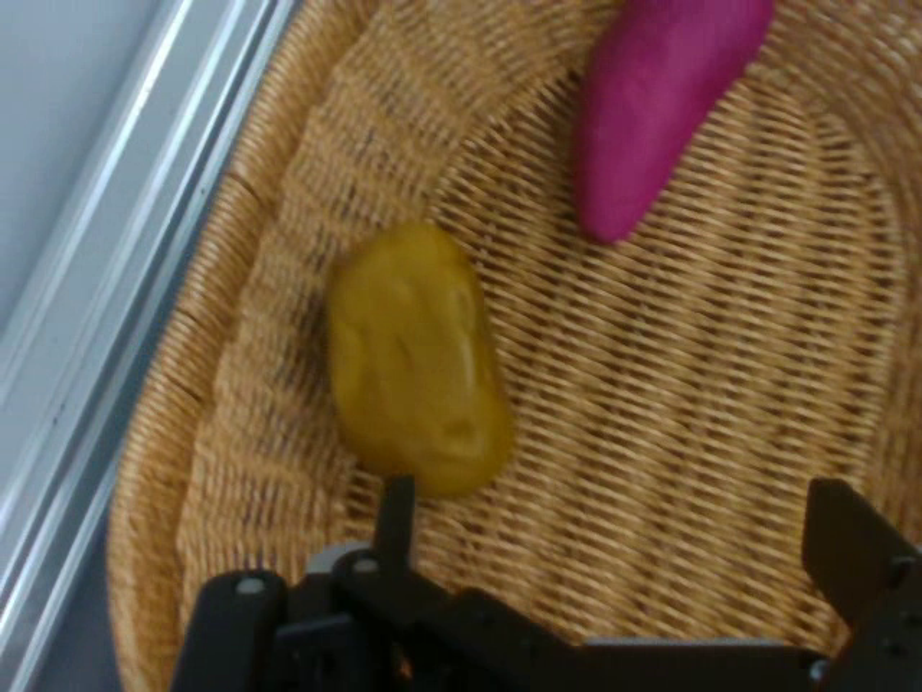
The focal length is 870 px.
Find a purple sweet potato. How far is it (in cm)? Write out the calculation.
Position in the image: (670, 56)
Edges: (592, 55), (696, 128)
Apparent size = √((696 - 592)² + (128 - 55)²) = 127 px
True size ≈ 4.4 cm
Distance = focal length · true size / apparent size = 870 · 4.4 / 127 = 30.1 cm
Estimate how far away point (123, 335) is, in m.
0.425
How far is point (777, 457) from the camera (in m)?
0.300
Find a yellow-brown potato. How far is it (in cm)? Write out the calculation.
Position in the image: (424, 411)
Edges: (380, 235), (444, 495)
Apparent size = √((444 - 380)² + (495 - 235)²) = 268 px
True size ≈ 8.9 cm
Distance = focal length · true size / apparent size = 870 · 8.9 / 268 = 28.9 cm
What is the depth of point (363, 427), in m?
0.277
